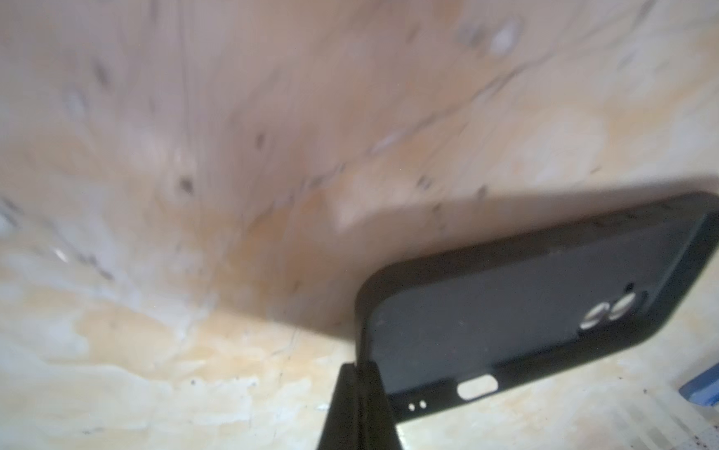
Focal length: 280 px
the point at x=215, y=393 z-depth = 4 inches.
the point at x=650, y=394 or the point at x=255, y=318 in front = The point at x=255, y=318.
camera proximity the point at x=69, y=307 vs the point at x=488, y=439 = The point at x=69, y=307.
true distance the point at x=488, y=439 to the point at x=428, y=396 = 5 inches.
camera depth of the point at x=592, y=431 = 10 inches.
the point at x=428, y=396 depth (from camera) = 5 inches.
